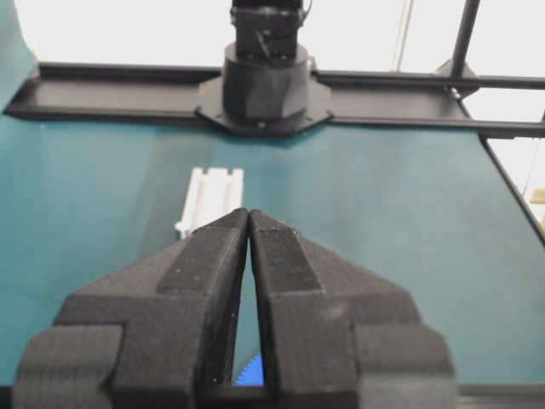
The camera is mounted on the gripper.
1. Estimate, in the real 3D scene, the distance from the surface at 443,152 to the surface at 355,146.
12.0 cm.
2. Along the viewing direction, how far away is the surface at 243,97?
73.2 cm.
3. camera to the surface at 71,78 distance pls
91.5 cm.
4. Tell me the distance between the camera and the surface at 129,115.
78.9 cm.
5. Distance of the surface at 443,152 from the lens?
74.8 cm.
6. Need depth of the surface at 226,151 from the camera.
74.1 cm.
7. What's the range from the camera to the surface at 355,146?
76.0 cm.
